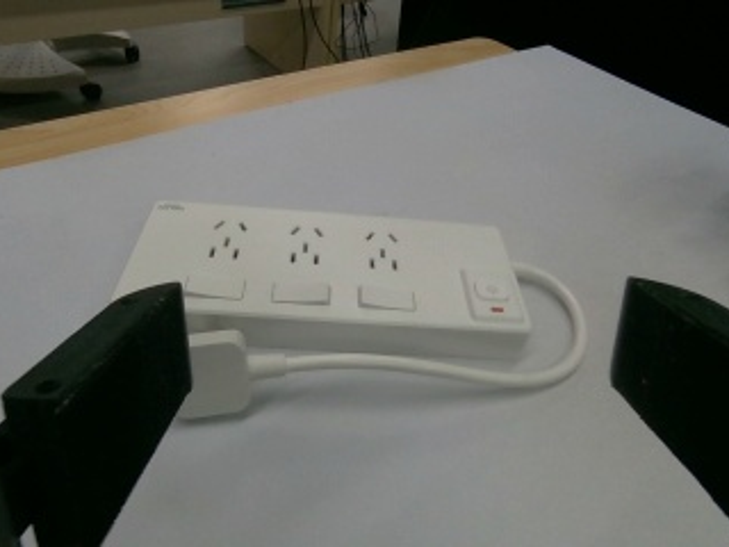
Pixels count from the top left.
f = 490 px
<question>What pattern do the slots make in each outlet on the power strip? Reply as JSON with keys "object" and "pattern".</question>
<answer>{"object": "power strip outlet", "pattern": "five slots: two slanted at the top, one in the middle and two upright at the bottom"}</answer>
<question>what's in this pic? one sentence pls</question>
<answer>A white three-outlet power strip with its cord and plug sits on a pale table between two dark gripper fingers.</answer>
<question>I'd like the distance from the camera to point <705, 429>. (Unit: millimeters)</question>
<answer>78</answer>
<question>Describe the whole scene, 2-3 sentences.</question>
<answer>A white power strip lies on a pale tabletop, with its cable curving around from the right end to a plug in front of it. Dark gripper fingers show at the left and right edges. Behind the table there's a light wood edge, a grey floor, part of a wheeled chair base and some hanging cables.</answer>
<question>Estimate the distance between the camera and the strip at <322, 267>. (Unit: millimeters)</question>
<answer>269</answer>
